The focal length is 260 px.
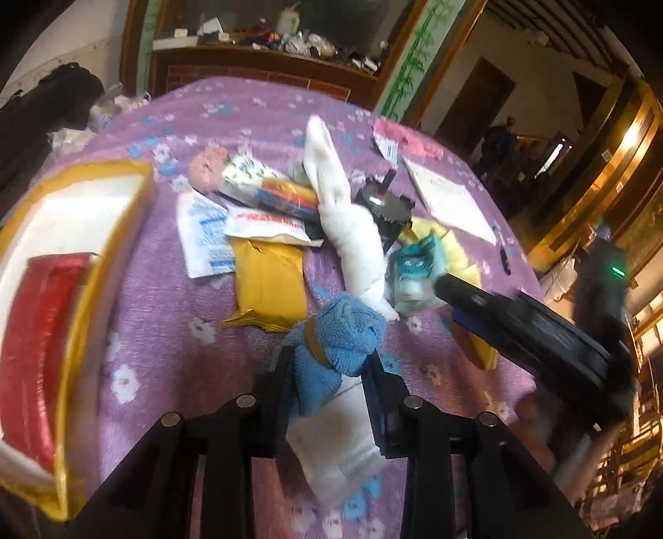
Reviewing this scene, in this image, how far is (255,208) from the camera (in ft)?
0.796

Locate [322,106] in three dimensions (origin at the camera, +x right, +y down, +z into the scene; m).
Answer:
(-0.013, -0.450, 0.524)

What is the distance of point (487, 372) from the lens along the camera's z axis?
8.77 inches

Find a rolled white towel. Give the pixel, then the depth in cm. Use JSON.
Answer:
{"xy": [352, 220], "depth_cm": 20.6}

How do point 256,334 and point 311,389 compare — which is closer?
point 311,389

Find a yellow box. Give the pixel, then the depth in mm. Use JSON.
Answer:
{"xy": [141, 216], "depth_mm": 184}

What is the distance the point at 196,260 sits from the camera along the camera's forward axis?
16.0 cm

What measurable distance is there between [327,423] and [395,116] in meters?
1.538

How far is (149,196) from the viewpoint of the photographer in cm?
19.4

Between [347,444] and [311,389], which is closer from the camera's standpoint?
[311,389]

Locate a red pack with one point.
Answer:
(37, 332)

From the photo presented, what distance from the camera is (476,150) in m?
3.514

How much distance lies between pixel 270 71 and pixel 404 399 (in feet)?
4.353

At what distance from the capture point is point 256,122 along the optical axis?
0.383 m

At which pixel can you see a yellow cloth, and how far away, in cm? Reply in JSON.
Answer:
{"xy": [452, 249], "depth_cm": 24.2}

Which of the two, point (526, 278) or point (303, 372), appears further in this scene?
point (526, 278)

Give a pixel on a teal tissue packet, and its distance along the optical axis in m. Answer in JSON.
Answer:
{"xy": [414, 270], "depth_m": 0.231}

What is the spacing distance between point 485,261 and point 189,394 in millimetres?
415

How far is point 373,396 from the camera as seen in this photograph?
0.090m

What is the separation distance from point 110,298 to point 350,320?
0.558 feet

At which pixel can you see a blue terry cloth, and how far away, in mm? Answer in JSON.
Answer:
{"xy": [340, 336], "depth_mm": 108}

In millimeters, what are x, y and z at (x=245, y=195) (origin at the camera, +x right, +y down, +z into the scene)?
(-80, -89, 231)

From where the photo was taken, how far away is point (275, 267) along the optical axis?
18.1 cm
